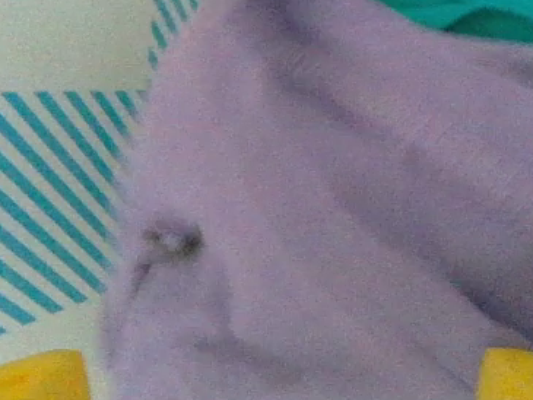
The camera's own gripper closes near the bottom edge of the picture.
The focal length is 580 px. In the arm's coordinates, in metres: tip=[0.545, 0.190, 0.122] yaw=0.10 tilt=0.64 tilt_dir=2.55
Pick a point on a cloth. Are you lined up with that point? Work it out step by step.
Cloth: pixel (317, 345)
Spot straight below the gripper: (310, 359)
Offset right in the picture ≈ 0.001 m
Offset up in the picture ≈ 0.003 m
Picture right, in the arm's axes = (cos(yaw), sin(yaw)) = (cos(0.10), sin(0.10)) = (0.995, 0.100)
Picture up, in the arm's axes = (-sin(yaw), cos(yaw)) = (-0.100, 0.995)
Move = offset right * picture right + offset up * picture up = 0.001 * (0.995, 0.100) + 0.003 * (-0.100, 0.995) = (0.001, 0.003) m
Goal = tip + move = (0.545, 0.190) + (0.001, 0.003) = (0.546, 0.193) m
Distance to move = sqrt(0.001^2 + 0.003^2) = 0.003 m
Lined up (within 0.02 m)? 0.003 < 0.02, so yes
